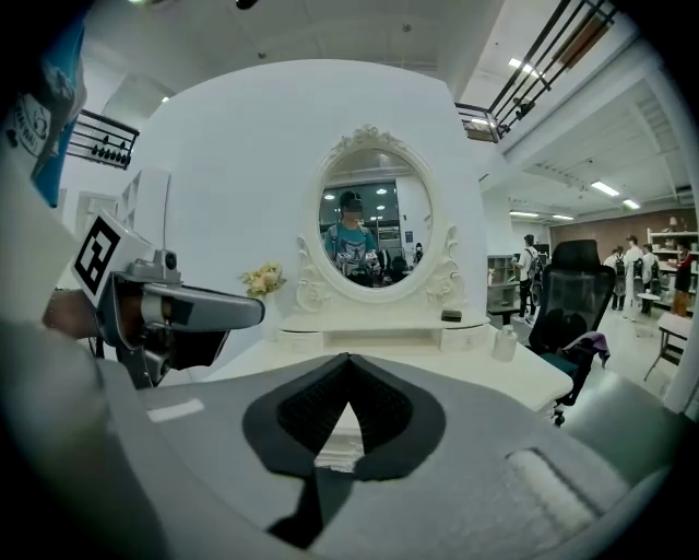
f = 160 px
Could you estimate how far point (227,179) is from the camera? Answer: ~69.5 cm
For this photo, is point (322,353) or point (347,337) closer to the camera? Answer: point (322,353)
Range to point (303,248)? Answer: ~63.2 cm
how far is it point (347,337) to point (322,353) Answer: ~13.1 cm
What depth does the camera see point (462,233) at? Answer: ~54.3 cm
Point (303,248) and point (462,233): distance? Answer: ~61.9 cm
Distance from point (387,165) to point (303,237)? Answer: ~44.6 cm
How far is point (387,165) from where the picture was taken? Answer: ~58.6 cm
